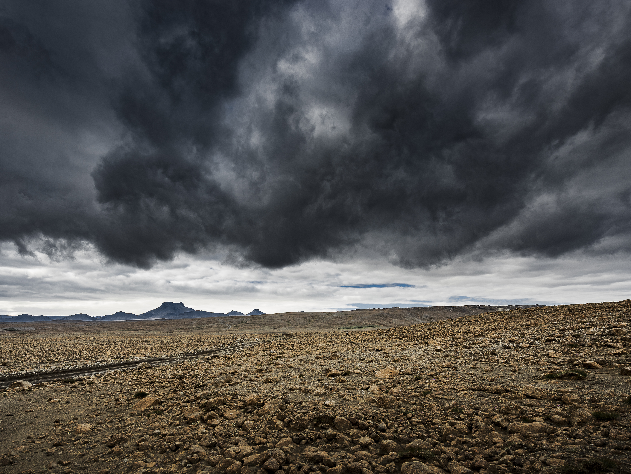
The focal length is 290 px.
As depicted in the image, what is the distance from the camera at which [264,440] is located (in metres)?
6.84

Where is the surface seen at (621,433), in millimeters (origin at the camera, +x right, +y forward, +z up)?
(5788, 5536, -3745)

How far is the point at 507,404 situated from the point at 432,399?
1949 millimetres

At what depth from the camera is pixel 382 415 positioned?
24.9ft

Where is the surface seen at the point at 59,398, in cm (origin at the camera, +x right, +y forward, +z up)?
(-1117, 1275, -714)

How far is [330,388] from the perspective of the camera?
10309 millimetres

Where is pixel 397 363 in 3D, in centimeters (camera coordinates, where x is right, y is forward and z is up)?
(395, 1412, -619)

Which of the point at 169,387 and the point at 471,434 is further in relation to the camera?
the point at 169,387

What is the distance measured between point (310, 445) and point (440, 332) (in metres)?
20.8

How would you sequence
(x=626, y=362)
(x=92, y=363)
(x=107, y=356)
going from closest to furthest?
(x=626, y=362) → (x=92, y=363) → (x=107, y=356)

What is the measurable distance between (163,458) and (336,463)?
13.4 feet

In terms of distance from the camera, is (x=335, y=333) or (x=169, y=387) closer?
(x=169, y=387)

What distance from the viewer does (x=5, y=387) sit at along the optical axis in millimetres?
15841

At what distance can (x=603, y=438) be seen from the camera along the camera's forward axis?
17.8 ft

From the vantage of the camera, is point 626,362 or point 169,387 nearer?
point 626,362

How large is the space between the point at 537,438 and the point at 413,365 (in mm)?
7681

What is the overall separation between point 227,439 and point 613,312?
22.6 metres

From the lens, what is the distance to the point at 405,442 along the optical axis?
20.9ft

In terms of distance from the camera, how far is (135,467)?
21.0 ft

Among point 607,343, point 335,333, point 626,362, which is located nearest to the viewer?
point 626,362

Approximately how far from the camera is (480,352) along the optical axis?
14.4 m

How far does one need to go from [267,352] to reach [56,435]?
49.1ft

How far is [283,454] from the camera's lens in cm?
610
